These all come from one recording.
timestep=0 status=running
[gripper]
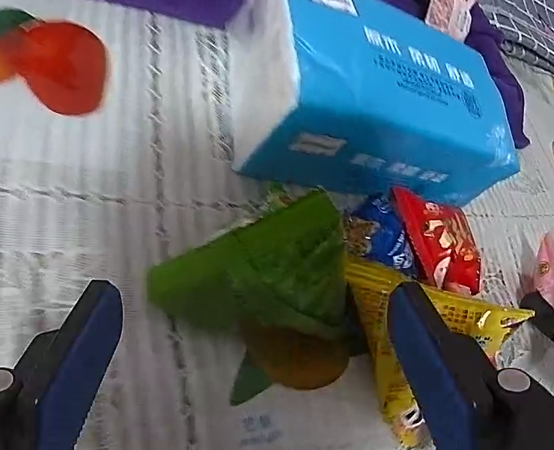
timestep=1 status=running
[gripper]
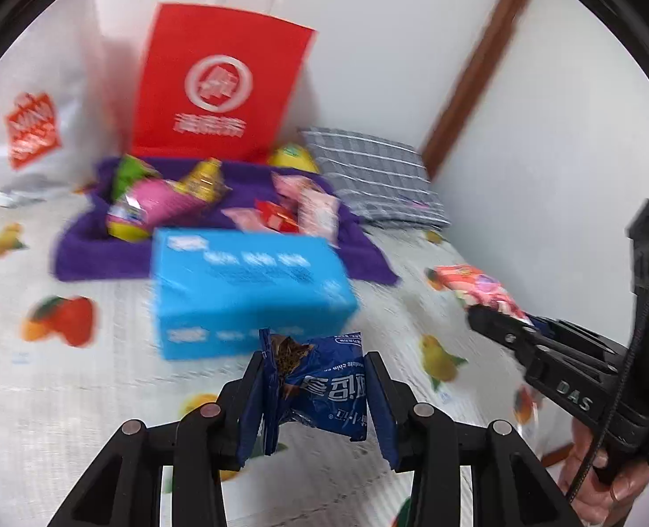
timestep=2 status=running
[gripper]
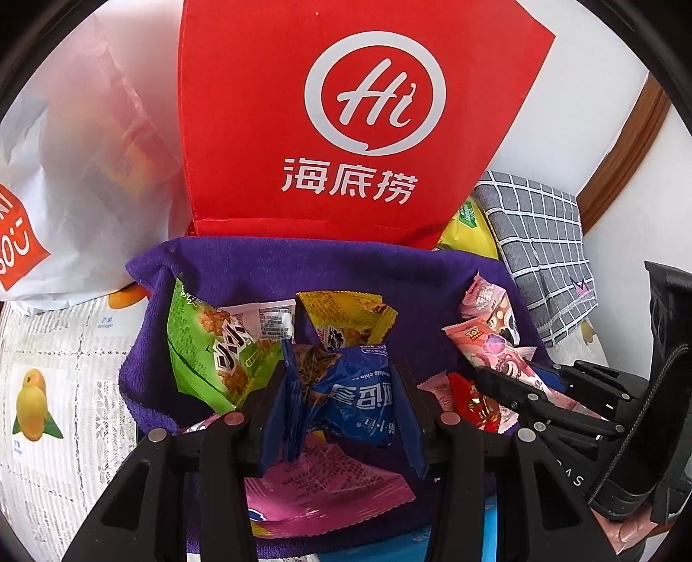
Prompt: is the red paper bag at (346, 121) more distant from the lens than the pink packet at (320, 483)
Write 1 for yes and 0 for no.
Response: 1

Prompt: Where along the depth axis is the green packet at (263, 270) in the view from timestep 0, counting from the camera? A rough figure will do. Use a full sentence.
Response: The depth of the green packet at (263, 270) in the view from timestep 0 is 0.14 m.

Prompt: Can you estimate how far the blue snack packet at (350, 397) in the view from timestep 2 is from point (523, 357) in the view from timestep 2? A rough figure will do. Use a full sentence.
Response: A straight line from point (523, 357) in the view from timestep 2 to the blue snack packet at (350, 397) in the view from timestep 2 would be 0.15 m long.

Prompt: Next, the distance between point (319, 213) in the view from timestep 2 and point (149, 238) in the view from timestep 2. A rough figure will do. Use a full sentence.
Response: Point (319, 213) in the view from timestep 2 and point (149, 238) in the view from timestep 2 are 0.13 m apart.

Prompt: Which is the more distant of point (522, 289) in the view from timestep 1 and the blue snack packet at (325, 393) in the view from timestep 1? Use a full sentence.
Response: Of point (522, 289) in the view from timestep 1 and the blue snack packet at (325, 393) in the view from timestep 1, the one with the larger depth is point (522, 289) in the view from timestep 1.

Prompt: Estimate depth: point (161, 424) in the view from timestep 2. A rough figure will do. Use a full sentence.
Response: The depth of point (161, 424) in the view from timestep 2 is 0.11 m.

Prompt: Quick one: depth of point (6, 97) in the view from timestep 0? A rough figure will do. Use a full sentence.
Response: The estimated depth of point (6, 97) in the view from timestep 0 from the camera is 0.15 m.

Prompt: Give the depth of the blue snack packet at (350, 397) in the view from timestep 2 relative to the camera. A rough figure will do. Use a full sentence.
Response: Measured from the camera, the blue snack packet at (350, 397) in the view from timestep 2 is 0.10 m away.

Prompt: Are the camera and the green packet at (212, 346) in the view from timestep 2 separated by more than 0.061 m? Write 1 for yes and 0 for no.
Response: 1

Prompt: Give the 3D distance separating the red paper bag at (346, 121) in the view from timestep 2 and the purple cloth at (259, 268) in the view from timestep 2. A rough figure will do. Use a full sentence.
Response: Between the red paper bag at (346, 121) in the view from timestep 2 and the purple cloth at (259, 268) in the view from timestep 2, the distance is 0.12 m.

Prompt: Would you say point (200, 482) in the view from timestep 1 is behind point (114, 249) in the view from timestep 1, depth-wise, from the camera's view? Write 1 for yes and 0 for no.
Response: 0

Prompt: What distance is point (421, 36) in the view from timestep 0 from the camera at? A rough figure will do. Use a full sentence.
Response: The distance between the lens and point (421, 36) in the view from timestep 0 is 0.22 m.

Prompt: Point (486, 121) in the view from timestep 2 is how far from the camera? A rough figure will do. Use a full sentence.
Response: From the lens, point (486, 121) in the view from timestep 2 is about 0.13 m away.

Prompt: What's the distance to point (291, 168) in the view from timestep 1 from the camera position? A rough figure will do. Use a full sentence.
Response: Measured from the camera, point (291, 168) in the view from timestep 1 is 0.43 m away.

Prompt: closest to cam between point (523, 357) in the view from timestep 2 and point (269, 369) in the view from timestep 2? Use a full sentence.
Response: Between point (269, 369) in the view from timestep 2 and point (523, 357) in the view from timestep 2, the nearer to the camera turns out to be point (269, 369) in the view from timestep 2.

